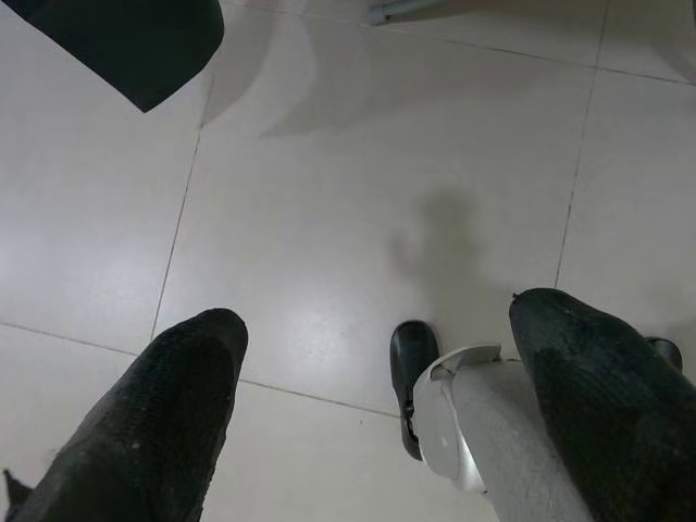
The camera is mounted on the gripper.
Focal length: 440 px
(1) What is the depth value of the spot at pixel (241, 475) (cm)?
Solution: 64.1 cm
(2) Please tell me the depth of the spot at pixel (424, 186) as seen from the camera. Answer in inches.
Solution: 25.3 in
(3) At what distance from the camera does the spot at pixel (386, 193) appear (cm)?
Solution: 64.5 cm
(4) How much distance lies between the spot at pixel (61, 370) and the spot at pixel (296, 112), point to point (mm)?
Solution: 517 mm
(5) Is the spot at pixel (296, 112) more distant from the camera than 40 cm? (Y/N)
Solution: Y
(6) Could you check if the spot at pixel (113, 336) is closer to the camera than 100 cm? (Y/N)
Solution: Y
